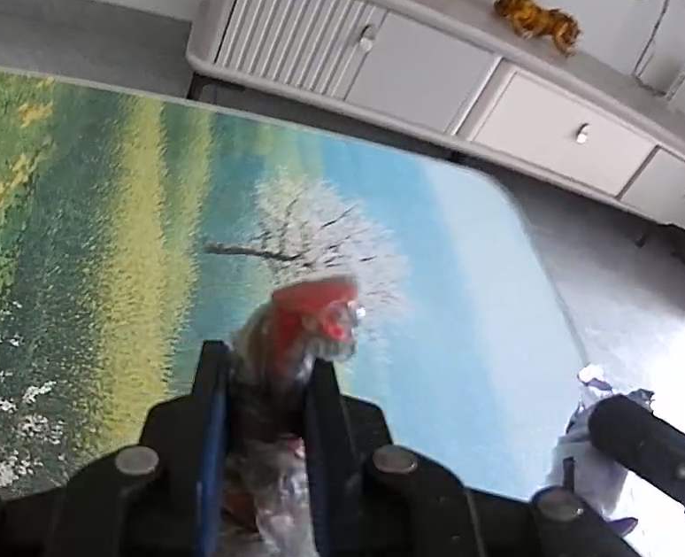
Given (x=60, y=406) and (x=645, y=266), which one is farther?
(x=645, y=266)

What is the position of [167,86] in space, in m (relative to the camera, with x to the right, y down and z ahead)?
(-0.400, -0.442, 1.152)

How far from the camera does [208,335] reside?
244 mm

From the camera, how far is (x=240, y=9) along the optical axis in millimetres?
938

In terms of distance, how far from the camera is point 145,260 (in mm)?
255

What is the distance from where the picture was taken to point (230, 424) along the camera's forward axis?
110mm

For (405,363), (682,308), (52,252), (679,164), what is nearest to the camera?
(52,252)

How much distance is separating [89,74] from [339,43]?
0.57 metres

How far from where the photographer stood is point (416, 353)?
291 mm

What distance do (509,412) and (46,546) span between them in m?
0.27

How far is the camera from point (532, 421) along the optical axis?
0.29 meters

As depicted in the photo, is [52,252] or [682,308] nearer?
[52,252]

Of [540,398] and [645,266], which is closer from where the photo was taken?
[540,398]

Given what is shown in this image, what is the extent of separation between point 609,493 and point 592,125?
52.25 inches

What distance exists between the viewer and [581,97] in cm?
119.7

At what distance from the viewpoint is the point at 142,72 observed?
1149mm

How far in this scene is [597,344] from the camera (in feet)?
3.99

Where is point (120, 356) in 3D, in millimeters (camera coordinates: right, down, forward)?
(-94, 35, 218)

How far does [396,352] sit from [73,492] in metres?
0.23

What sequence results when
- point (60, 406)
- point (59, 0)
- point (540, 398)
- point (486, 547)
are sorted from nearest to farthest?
point (486, 547)
point (60, 406)
point (540, 398)
point (59, 0)

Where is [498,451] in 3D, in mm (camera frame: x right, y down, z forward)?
(84, 92, 270)

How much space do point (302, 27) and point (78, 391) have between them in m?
0.95

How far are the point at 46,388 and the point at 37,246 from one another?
0.08 metres
